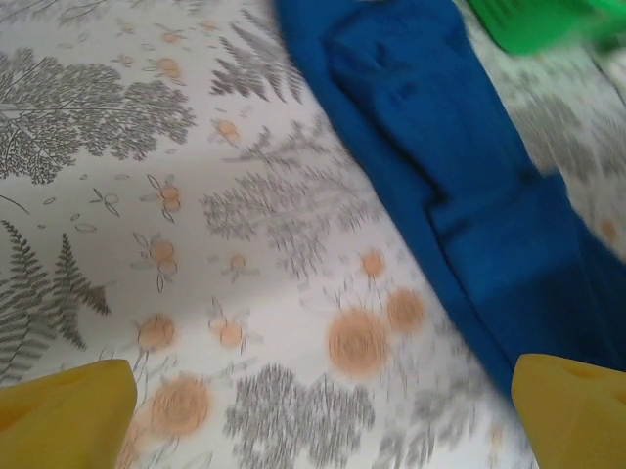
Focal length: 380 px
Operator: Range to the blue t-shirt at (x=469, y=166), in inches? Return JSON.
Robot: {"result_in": 11}
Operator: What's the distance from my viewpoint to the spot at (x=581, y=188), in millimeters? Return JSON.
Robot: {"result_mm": 367}
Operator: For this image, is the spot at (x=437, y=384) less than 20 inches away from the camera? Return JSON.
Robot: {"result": true}
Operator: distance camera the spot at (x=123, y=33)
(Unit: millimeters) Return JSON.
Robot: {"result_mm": 255}
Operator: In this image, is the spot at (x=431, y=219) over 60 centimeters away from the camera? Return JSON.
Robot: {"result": false}
